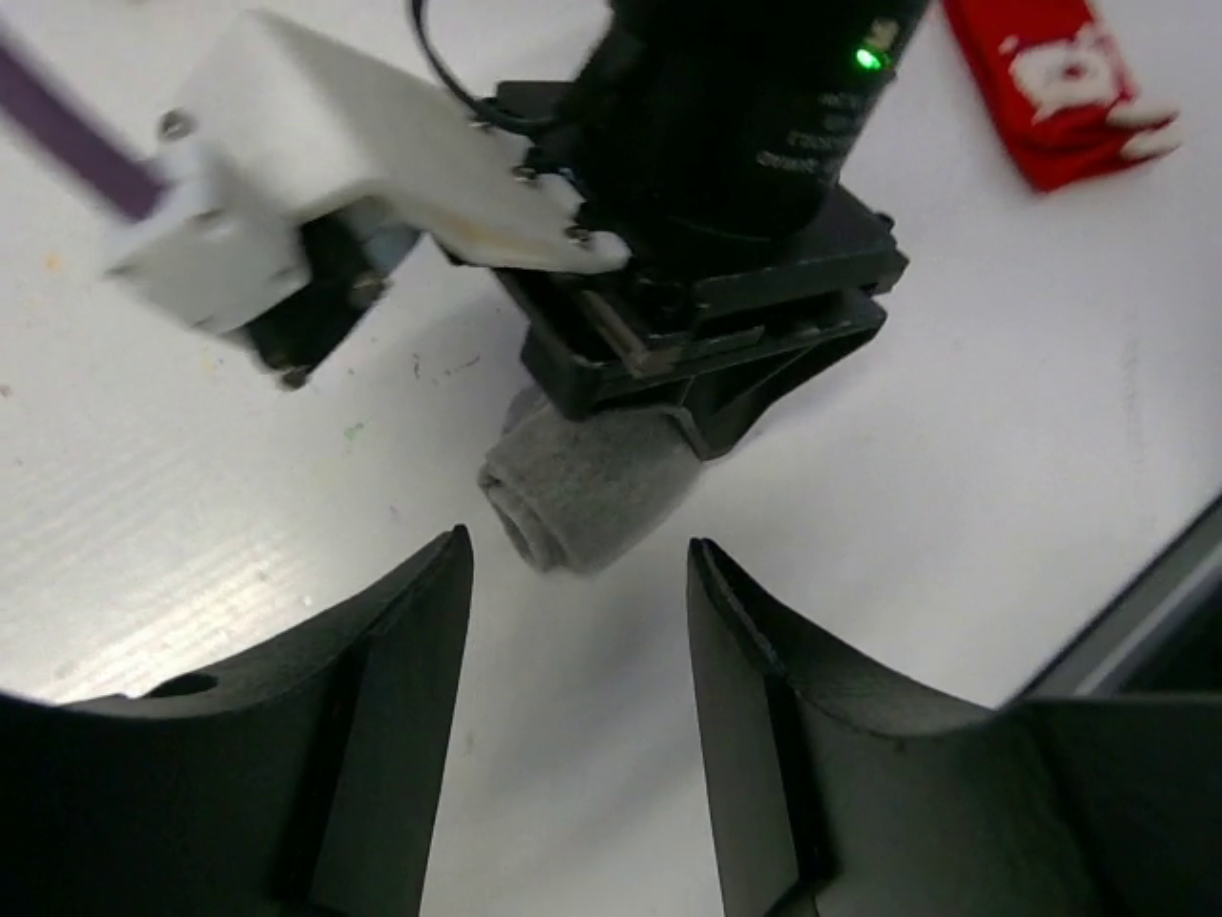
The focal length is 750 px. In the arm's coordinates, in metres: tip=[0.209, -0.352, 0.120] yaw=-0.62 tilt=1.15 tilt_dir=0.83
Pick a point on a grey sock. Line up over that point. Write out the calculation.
Grey sock: at (579, 491)
Going straight down, the gripper lands at: (508, 593)
Error right in the picture: about 0.015 m
Error up in the picture: about 0.027 m
Picture right, in the arm's axes = (cos(yaw), sin(yaw)) = (cos(-0.62), sin(-0.62)) = (0.814, -0.581)
Picture up, in the arm's axes = (-sin(yaw), cos(yaw)) = (0.581, 0.814)
Move = error right * picture right + error up * picture up = 0.015 * (0.814, -0.581) + 0.027 * (0.581, 0.814) = (0.028, 0.013) m
Target = tip + move = (0.209, -0.352) + (0.028, 0.013) = (0.237, -0.339) m
Length of the move = sqrt(0.028^2 + 0.013^2) = 0.031 m
Lined up before the move (within 0.02 m)? 0.031 >= 0.02, so no
